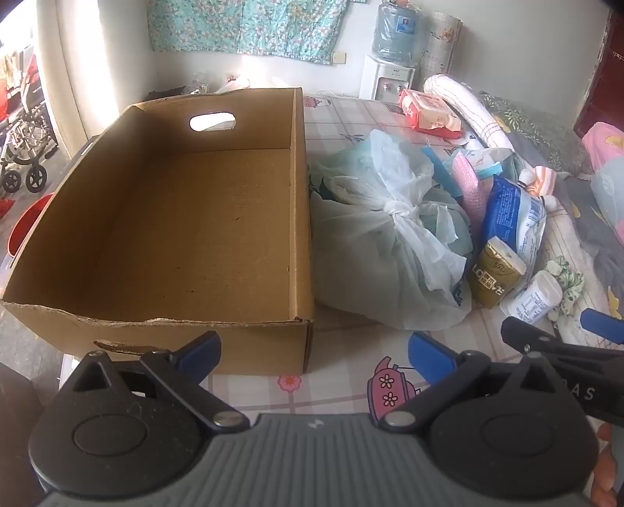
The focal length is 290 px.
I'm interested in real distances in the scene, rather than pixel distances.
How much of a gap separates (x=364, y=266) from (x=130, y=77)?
1.844m

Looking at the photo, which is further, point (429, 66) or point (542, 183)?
point (429, 66)

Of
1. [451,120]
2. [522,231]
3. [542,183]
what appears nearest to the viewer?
[522,231]

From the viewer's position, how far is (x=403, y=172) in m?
0.277

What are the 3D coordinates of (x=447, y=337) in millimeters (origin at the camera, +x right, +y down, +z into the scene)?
(144, 77, 290)

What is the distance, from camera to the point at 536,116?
0.547 m

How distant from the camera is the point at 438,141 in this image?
0.549 metres

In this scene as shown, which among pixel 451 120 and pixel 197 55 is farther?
pixel 197 55

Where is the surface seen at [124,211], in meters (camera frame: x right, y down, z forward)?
(-0.287, -0.082, 0.365)

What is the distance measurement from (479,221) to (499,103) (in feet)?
1.535

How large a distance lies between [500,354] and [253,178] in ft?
1.351

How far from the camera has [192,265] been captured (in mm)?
321

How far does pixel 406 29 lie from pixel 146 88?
5.424 feet

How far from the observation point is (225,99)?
1.265ft

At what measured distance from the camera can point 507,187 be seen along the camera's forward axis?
311 mm

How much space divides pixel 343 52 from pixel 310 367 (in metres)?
1.986

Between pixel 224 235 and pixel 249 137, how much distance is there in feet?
0.661

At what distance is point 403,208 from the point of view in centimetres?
26.0

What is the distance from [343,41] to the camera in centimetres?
147.6

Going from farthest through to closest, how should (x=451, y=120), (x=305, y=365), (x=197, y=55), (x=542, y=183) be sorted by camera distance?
(x=197, y=55), (x=451, y=120), (x=542, y=183), (x=305, y=365)

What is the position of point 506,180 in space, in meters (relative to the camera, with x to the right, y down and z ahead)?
(0.257, -0.117, 0.321)

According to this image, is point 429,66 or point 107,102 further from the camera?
point 429,66

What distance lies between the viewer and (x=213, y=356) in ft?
0.374
